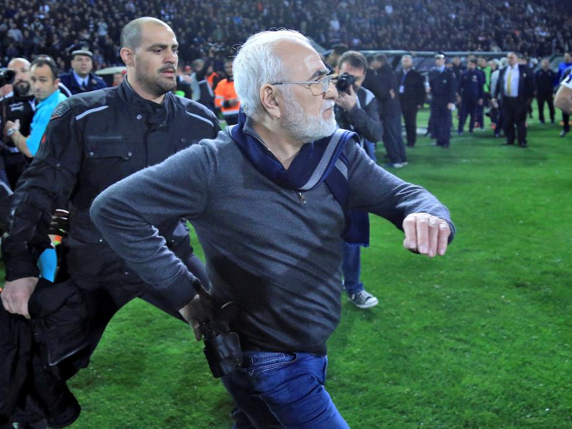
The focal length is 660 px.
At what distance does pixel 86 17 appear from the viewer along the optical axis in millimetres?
25368

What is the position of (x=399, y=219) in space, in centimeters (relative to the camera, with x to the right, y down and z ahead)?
(36, 2, 208)

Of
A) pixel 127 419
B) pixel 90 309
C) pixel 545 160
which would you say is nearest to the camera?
pixel 90 309

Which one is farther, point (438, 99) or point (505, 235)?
point (438, 99)

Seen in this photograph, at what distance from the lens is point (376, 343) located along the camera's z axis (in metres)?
4.56

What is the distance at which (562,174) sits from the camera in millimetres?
10657

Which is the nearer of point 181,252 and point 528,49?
point 181,252

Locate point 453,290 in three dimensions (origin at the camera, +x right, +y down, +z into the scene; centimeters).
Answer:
(140, 63, 552)

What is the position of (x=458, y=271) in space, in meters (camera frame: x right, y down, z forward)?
(1.57, 0.52, 6.00)

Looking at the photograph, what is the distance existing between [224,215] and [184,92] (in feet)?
41.5

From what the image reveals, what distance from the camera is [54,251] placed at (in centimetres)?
498

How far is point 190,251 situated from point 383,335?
1873 mm

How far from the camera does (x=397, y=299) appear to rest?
536 centimetres

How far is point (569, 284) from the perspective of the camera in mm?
5543

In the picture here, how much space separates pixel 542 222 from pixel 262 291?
6.37 meters

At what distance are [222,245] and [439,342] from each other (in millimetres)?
2860

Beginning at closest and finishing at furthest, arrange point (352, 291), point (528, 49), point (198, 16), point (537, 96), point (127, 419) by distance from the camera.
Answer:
point (127, 419), point (352, 291), point (537, 96), point (198, 16), point (528, 49)

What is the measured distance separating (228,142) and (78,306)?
4.61 ft

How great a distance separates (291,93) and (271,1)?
32.2 metres

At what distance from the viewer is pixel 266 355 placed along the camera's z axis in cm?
208

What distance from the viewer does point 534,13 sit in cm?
3971

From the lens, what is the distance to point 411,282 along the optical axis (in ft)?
18.9

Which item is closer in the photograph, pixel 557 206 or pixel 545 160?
pixel 557 206
